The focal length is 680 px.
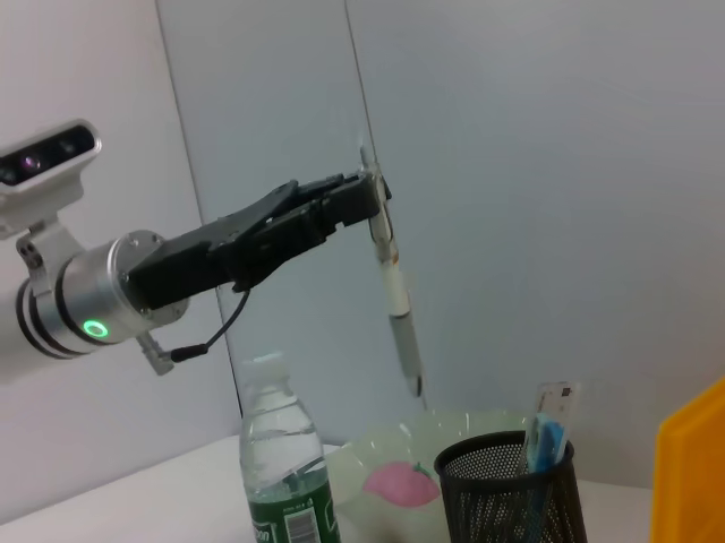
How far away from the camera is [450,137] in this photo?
64.9 cm

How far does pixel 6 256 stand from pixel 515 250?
623mm

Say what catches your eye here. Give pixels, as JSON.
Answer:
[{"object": "pen", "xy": [391, 284]}]

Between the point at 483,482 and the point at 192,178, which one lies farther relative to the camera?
the point at 192,178

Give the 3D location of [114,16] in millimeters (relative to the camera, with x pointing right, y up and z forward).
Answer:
(-357, 360, 970)

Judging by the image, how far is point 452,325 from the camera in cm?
69.0

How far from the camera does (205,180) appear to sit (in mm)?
1002

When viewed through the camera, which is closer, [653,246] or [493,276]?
[653,246]

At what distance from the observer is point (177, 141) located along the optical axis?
101.7 cm

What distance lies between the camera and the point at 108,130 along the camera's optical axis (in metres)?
0.950

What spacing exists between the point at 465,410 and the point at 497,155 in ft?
0.854

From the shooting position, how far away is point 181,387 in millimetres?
989

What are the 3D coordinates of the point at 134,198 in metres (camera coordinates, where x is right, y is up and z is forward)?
(-0.330, 0.105, 0.966)

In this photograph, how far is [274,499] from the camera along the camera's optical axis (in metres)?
0.469

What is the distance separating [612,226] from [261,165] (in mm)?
492

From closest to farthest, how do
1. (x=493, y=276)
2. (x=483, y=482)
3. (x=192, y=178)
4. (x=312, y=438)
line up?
1. (x=483, y=482)
2. (x=312, y=438)
3. (x=493, y=276)
4. (x=192, y=178)

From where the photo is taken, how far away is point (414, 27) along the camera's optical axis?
65.9 centimetres

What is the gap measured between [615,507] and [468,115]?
35.5cm
